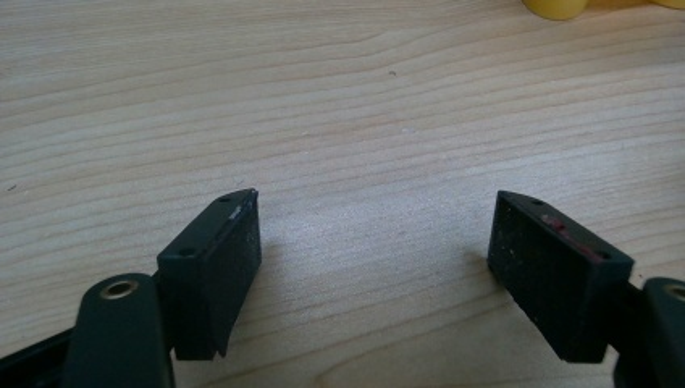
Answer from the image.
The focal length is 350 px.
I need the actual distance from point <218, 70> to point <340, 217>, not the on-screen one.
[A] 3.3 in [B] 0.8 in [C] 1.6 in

A

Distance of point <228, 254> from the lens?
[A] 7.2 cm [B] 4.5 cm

A

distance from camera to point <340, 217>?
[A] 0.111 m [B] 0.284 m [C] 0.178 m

A

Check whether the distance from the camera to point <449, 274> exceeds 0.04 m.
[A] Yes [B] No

A

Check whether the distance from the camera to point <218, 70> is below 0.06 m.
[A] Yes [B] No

B

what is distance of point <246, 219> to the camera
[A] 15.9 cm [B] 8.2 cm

B

